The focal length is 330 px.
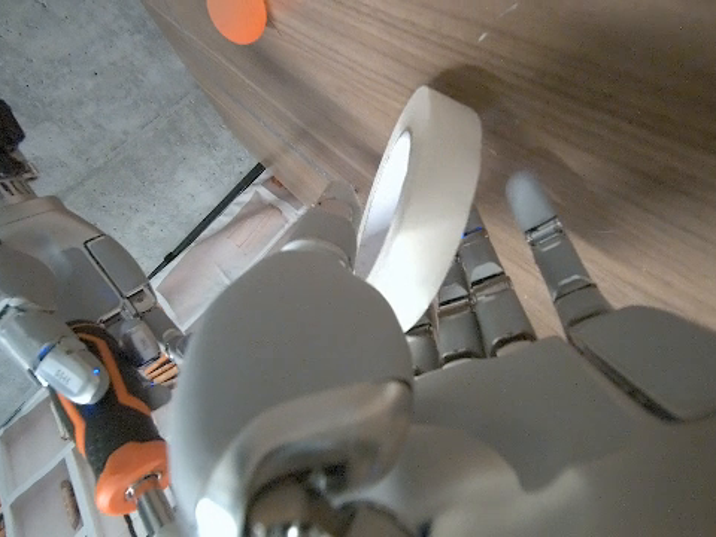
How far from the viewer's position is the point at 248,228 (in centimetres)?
86.2

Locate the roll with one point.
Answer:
[419,197]

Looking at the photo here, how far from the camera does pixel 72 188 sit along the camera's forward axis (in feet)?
2.64

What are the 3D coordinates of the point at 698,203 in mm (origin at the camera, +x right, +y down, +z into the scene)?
(121, -21, 109)

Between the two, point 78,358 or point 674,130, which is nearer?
point 674,130

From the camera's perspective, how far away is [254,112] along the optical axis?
1.880ft

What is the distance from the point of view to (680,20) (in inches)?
3.34

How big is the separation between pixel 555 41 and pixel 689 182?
0.07 m

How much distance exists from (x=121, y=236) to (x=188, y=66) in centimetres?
44.2

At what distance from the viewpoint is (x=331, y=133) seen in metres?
0.35

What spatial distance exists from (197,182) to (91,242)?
774 mm

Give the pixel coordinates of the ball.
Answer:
[237,18]

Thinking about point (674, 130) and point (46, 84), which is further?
point (46, 84)

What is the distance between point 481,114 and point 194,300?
80.4 centimetres

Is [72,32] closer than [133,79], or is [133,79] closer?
[72,32]

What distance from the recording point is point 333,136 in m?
0.35

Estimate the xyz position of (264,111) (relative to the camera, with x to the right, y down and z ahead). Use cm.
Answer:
(-13.4, -21.2, 50.6)

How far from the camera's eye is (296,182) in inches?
27.18

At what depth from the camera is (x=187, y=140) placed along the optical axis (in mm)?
897
